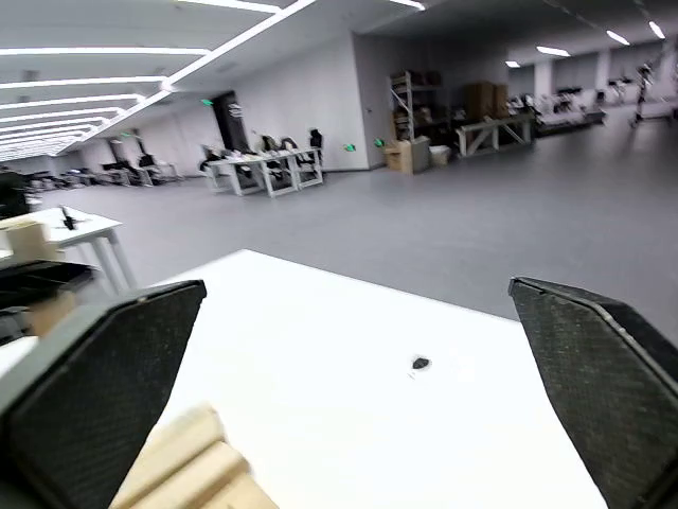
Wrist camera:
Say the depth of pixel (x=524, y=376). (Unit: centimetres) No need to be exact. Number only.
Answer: 36
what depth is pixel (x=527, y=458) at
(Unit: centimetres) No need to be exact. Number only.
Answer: 28
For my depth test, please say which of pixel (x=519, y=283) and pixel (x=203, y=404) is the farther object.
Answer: pixel (x=203, y=404)
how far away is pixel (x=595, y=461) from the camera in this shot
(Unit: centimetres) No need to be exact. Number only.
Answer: 6
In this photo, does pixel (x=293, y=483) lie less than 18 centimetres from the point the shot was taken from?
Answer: no
